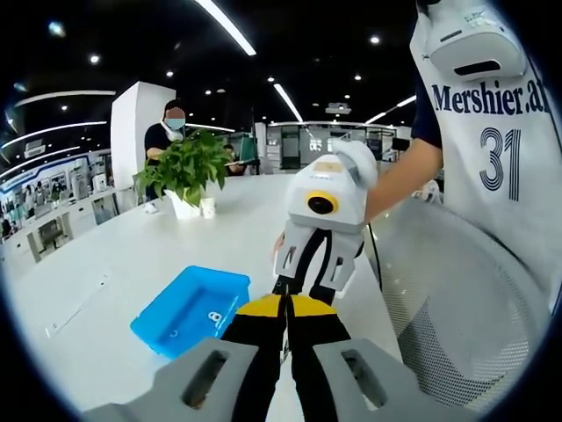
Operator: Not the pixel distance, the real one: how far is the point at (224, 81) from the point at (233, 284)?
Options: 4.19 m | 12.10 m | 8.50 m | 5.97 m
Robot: 4.19 m
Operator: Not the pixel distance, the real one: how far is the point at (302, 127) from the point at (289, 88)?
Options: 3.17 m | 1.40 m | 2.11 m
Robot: 1.40 m
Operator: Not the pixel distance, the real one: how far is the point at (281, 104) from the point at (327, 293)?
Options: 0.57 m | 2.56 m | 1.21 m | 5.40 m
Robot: 5.40 m
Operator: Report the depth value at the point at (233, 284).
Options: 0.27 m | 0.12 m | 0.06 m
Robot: 0.27 m
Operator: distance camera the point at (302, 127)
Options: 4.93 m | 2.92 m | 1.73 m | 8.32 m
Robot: 4.93 m
